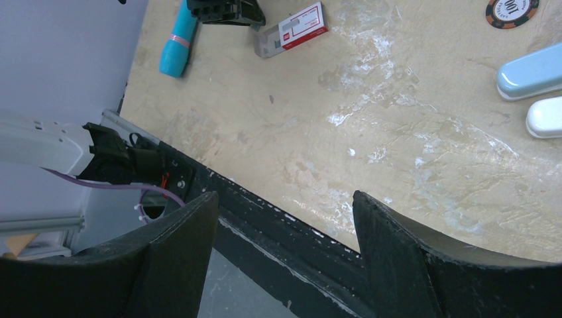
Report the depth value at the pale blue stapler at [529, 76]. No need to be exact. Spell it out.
nine inches
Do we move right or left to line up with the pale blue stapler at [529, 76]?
right
